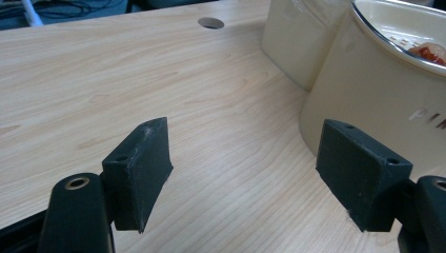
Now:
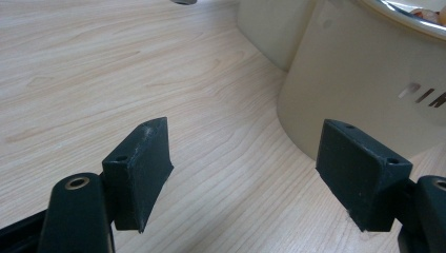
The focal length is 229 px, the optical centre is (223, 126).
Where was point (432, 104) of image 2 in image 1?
[439, 126]
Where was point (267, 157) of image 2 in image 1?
[292, 168]
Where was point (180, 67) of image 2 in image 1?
[213, 87]
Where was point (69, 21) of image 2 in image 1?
[118, 45]
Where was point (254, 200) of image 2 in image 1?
[281, 205]
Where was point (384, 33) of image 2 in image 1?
[395, 67]
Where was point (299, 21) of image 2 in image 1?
[320, 47]
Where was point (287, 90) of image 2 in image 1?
[309, 108]
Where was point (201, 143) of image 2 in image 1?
[234, 154]
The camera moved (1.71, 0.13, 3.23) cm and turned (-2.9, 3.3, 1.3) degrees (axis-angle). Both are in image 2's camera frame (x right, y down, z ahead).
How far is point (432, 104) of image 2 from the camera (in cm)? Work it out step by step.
Same point in image 1: (439, 126)
Lens distortion: small
Without the rotation = (439, 126) rotated by (2.9, -3.3, -1.3) degrees = (416, 110)
Parallax in x = 416 - 432 = -16 px
Pixels from centre = 416 - 223 = 193 px
Depth = (focal length · move right - pixels from centre · move ahead) / parallax = (229 · 1.71 - 193 · 3.23) / (-16) = (391.59 - 623.39) / (-16) = -231.8 / (-16) = 14.5 cm
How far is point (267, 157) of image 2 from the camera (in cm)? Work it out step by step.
Same point in image 1: (292, 168)
Lens distortion: small
Without the rotation = (292, 168) rotated by (2.9, -3.3, -1.3) degrees = (278, 154)
Parallax in x = 278 - 267 = 11 px
Pixels from centre = 278 - 223 = 55 px
Depth = (focal length · move right - pixels from centre · move ahead) / parallax = (229 · 1.71 - 55 · 3.23) / 11 = (391.59 - 177.65) / 11 = 213.94 / 11 = 19.4 cm
